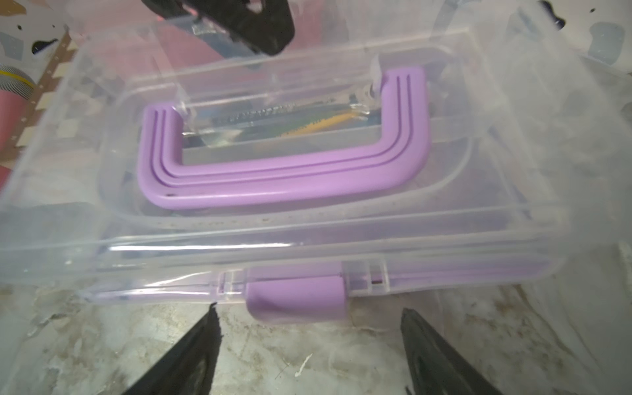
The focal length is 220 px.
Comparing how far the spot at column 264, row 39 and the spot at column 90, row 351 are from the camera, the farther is the spot at column 90, row 351.
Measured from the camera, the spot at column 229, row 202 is 3.9 in away.
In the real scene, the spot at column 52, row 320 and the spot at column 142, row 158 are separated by 8.9 in, point to point.
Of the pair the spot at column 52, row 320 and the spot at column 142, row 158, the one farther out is the spot at column 52, row 320.
